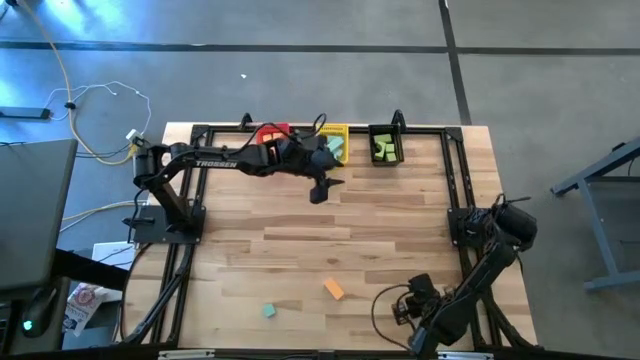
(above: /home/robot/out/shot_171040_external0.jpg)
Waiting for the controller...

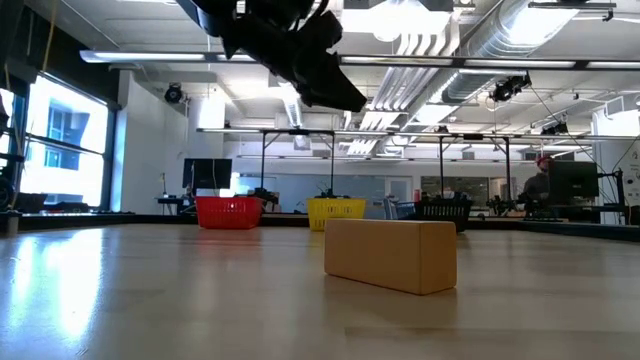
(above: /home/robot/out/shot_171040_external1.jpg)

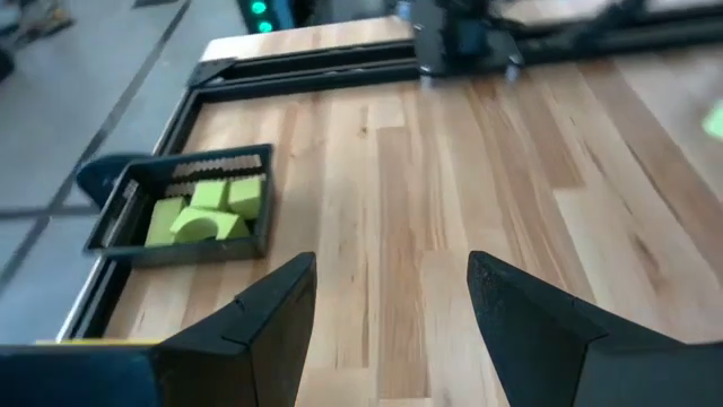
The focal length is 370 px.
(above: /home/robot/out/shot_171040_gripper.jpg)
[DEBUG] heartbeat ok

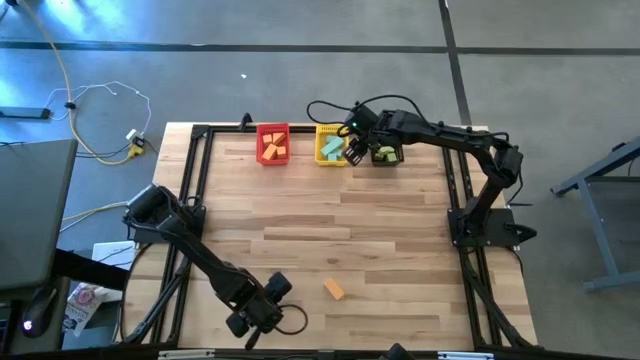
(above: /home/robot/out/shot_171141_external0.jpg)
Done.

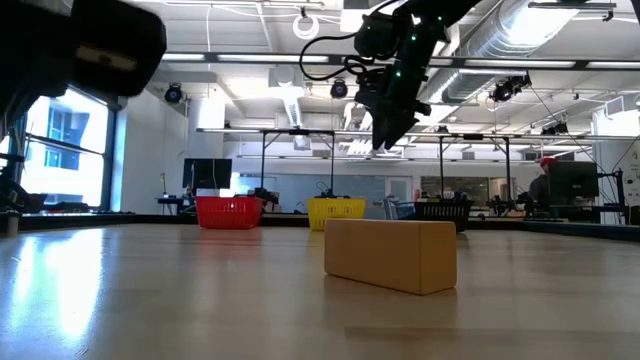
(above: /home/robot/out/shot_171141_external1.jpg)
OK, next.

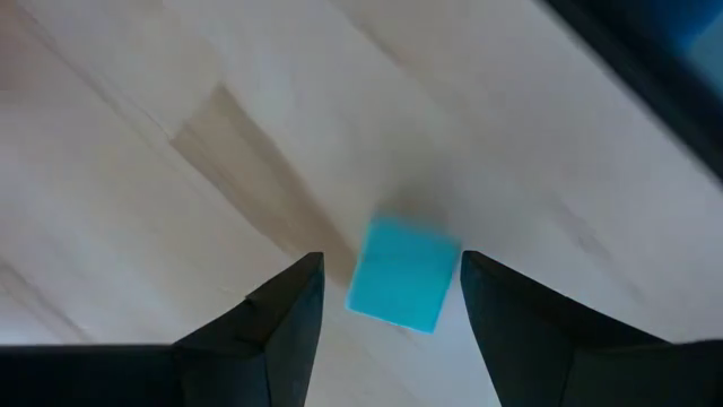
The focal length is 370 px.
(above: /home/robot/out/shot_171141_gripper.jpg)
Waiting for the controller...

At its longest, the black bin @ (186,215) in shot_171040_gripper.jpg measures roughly 158 mm.
